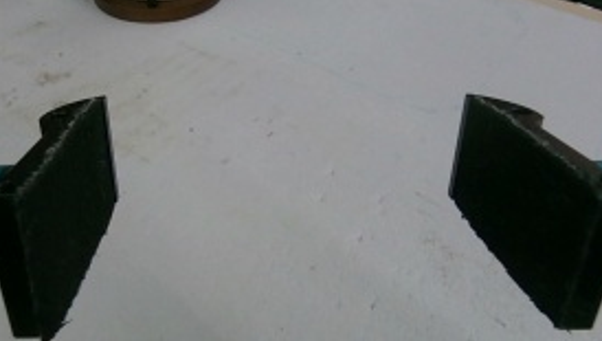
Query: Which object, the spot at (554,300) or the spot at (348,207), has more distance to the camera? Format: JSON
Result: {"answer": "spot at (348,207)"}
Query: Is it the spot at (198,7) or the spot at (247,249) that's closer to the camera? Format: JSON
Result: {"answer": "spot at (247,249)"}
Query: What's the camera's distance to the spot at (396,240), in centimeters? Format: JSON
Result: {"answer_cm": 22.6}
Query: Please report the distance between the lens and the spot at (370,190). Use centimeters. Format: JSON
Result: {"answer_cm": 24.6}
